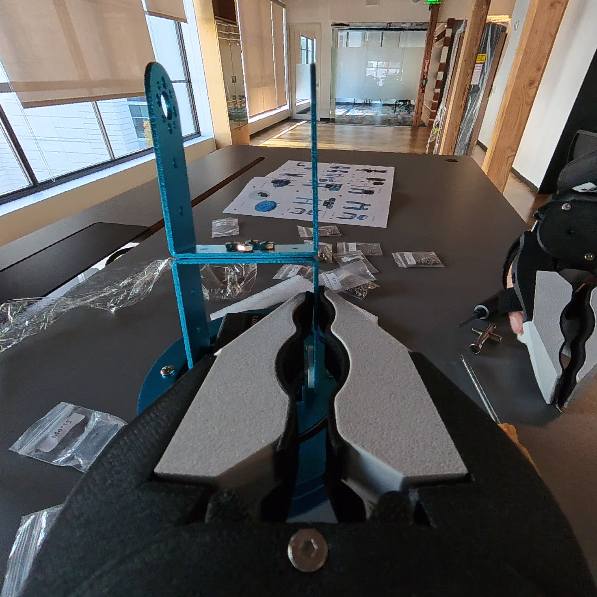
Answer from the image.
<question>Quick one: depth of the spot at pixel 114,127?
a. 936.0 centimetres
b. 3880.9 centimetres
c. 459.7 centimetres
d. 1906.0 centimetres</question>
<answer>c.</answer>
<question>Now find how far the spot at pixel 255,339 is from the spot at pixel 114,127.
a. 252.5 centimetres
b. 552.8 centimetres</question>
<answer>b.</answer>
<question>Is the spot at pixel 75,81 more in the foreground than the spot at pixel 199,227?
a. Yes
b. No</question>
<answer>b.</answer>
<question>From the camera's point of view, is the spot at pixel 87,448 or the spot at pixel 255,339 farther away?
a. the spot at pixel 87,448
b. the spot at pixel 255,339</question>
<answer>a.</answer>
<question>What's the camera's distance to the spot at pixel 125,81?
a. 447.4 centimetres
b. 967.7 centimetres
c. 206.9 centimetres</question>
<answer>a.</answer>
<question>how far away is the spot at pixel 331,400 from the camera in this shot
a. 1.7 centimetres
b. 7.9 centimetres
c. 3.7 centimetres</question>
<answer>b.</answer>
